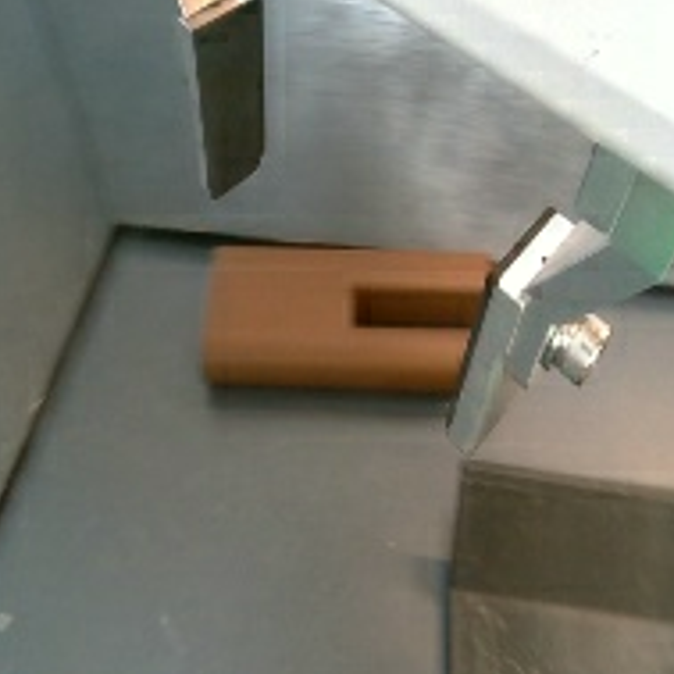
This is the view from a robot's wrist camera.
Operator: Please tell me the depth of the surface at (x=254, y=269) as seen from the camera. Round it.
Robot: 30 cm
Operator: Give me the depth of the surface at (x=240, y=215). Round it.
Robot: 33 cm
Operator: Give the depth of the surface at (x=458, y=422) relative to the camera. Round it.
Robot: 14 cm
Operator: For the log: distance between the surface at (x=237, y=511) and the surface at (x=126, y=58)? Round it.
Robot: 22 cm
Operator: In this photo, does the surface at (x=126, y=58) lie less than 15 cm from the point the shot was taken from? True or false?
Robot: False
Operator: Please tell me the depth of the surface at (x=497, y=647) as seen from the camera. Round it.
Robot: 22 cm
